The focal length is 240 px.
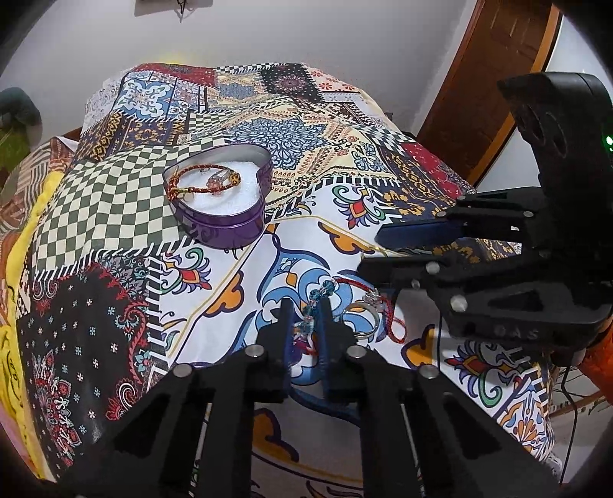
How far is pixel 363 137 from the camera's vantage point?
26.6cm

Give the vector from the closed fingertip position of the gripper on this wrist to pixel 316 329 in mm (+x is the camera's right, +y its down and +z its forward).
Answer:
(5, 5, -22)

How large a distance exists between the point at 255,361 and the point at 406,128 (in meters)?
2.374

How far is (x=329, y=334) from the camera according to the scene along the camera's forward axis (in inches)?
3.60

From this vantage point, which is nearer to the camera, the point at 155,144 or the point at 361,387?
the point at 361,387

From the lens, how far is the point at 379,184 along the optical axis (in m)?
0.214

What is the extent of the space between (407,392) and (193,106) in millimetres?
533

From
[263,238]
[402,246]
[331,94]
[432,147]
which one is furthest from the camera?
[432,147]

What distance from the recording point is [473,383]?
0.086 meters

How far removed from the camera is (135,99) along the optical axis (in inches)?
11.55

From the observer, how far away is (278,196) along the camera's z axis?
212mm

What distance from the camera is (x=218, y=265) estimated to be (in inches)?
6.48

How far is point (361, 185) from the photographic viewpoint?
0.199 meters

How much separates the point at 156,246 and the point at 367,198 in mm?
180

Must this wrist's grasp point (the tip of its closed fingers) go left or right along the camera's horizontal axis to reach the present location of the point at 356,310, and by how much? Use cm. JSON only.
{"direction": "right", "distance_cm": 2.7}

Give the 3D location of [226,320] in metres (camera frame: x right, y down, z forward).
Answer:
(-0.050, 0.045, 0.134)

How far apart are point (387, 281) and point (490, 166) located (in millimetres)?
1256

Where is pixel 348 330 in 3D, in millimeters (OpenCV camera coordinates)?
(17, 36, 95)

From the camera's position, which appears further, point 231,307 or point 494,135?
point 494,135

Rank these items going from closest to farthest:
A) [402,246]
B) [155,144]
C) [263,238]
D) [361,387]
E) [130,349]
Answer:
[361,387] → [130,349] → [402,246] → [263,238] → [155,144]

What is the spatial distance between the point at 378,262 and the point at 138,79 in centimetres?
57.2

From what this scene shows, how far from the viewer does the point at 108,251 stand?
144 mm

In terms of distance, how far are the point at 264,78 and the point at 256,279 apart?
26.81 inches

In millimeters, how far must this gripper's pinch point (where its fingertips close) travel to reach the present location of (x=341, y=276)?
27

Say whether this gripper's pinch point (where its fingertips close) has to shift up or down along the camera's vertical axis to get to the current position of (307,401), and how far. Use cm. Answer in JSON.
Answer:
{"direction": "down", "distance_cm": 3.3}

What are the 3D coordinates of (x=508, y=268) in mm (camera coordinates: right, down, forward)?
(90, 10, 76)

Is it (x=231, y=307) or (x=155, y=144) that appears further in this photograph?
(x=155, y=144)
